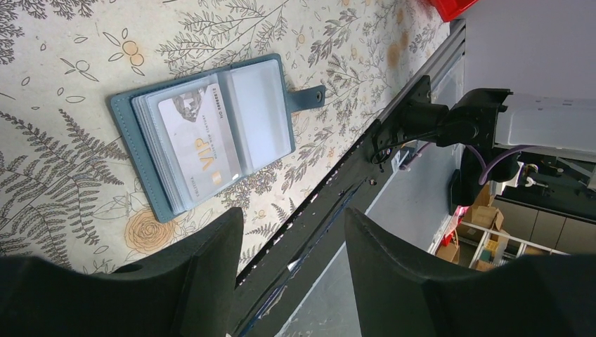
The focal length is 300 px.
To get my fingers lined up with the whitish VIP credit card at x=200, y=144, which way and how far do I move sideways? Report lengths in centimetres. The horizontal offset in the image from the tool tip to the whitish VIP credit card at x=200, y=144 is 7.7 centimetres to the left.
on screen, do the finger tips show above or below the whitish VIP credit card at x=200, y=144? In the picture, the finger tips are below the whitish VIP credit card at x=200, y=144.
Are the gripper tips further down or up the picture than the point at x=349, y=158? The gripper tips are further down in the picture.
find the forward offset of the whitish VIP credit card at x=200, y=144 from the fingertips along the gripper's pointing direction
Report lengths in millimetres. In the pointing direction, the distance still to close between the jaws and the whitish VIP credit card at x=200, y=144 is 91 millimetres.
